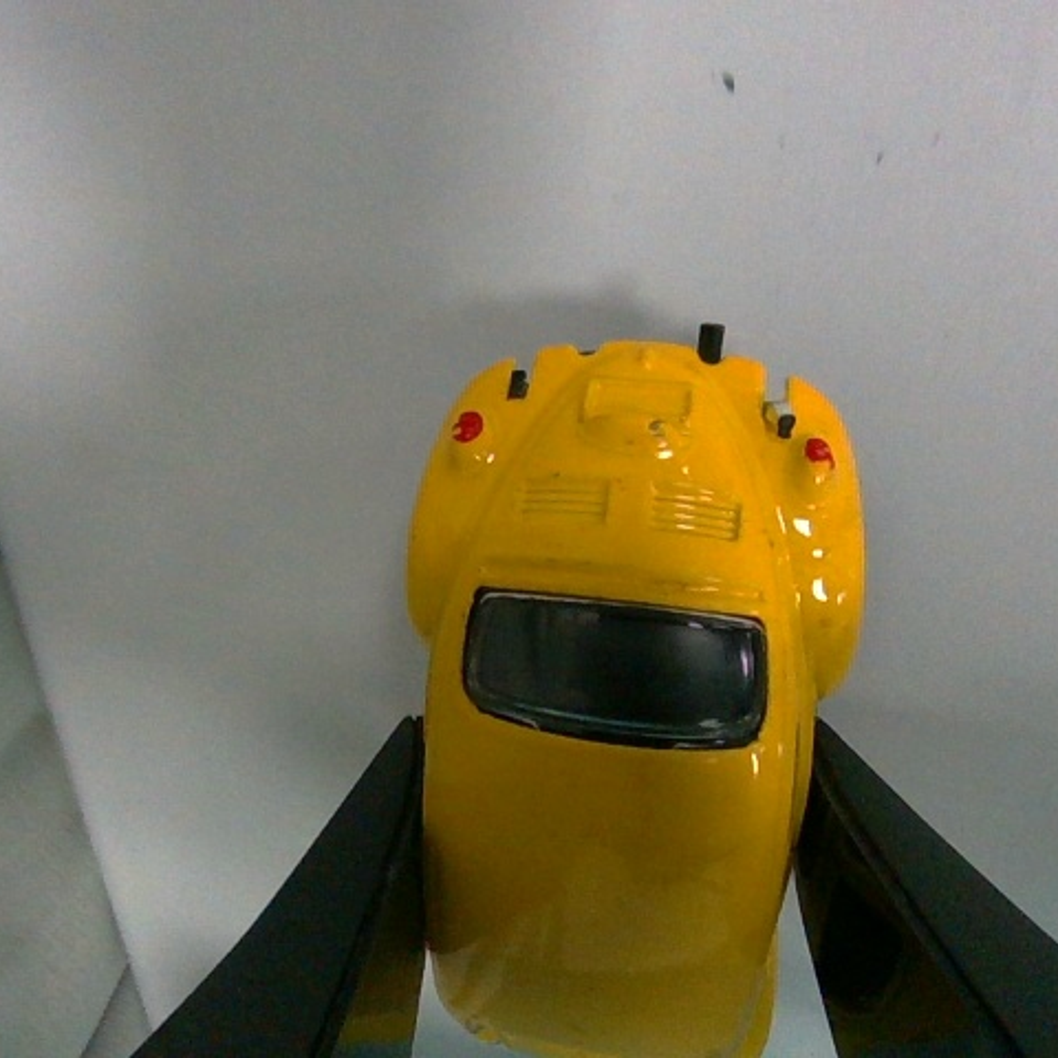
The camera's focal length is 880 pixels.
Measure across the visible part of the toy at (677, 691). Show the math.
Real size ≈ 3.8 cm
Edges: (428, 691), (827, 691)
Size in pixels = 827 − 428 = 399 px
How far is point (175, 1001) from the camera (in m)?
0.199
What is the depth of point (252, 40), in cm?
10.5
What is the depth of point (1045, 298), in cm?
9.3
